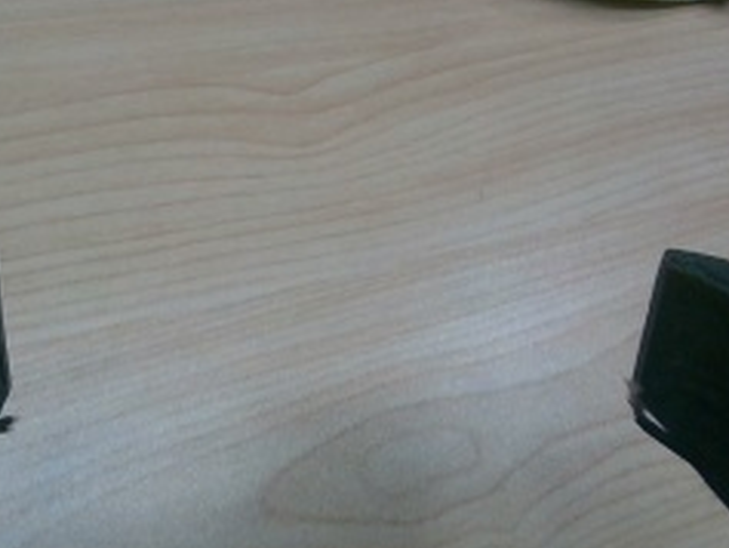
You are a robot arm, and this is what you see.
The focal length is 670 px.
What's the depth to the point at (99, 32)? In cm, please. About 22 cm.
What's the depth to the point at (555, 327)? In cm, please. About 16 cm.
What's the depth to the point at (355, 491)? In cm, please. About 13 cm.
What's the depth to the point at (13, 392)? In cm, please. About 13 cm.
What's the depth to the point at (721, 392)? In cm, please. About 9 cm.
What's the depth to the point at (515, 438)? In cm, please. About 14 cm.
